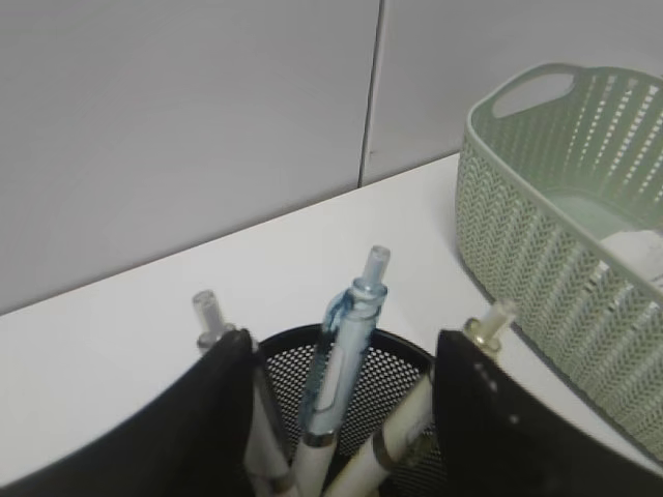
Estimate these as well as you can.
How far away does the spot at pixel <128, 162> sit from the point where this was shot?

Approximately 24.4 cm

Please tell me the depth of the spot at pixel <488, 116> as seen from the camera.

Approximately 27.9 cm

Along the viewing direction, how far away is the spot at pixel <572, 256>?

Approximately 21.0 cm

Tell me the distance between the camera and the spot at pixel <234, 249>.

Approximately 29.8 cm

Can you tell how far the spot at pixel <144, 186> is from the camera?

Approximately 25.8 cm

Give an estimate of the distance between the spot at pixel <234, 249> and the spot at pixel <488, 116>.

Approximately 16.1 cm

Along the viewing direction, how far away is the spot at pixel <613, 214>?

Approximately 34.0 cm

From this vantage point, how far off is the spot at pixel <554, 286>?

Approximately 22.6 cm

